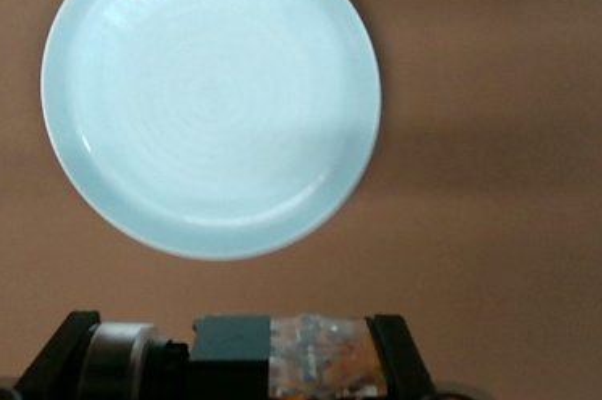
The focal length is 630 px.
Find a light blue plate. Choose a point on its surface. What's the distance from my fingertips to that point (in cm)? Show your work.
Where the fingertips would meet: at (235, 360), depth ≈ 16.4 cm
Light blue plate: at (210, 81), depth ≈ 34.9 cm
Ahead = object depth − fingertip depth = 34.9 − 16.4 = 18.5 cm
Right of the fingertips ≈ -2.5 cm
Down from the fingertips ≈ -8.6 cm
Straight-line distance = √(ahead² + right² + down²) = √(18.5² + (-2.5)² + (-8.6)²) = 20.6 cm
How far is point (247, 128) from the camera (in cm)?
35.4
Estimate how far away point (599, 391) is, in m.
0.39
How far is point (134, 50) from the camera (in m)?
0.35
